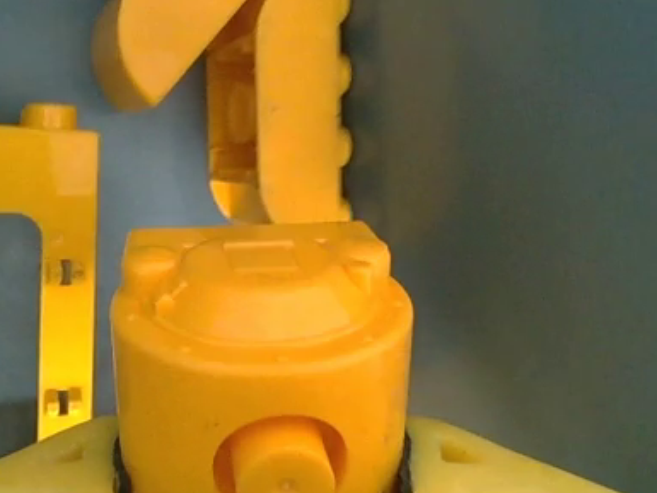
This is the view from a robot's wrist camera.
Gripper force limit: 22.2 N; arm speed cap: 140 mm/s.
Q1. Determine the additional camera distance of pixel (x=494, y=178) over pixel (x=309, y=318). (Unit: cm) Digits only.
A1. 4.7

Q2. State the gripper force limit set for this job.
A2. 22.2 N

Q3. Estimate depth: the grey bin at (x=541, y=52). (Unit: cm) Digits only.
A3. 10.3

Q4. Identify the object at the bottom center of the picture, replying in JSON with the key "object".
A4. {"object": "rounded yellow-orange plastic toy piece"}

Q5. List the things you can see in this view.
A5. Yellow-orange plastic toy pieces, pale yellow gripper fingers, grey-blue surface

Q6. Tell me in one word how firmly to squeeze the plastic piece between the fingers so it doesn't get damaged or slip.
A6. Moderately

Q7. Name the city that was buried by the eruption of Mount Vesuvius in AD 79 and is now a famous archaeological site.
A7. The city was Pompeii.

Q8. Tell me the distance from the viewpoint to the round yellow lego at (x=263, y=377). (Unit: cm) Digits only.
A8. 6.3

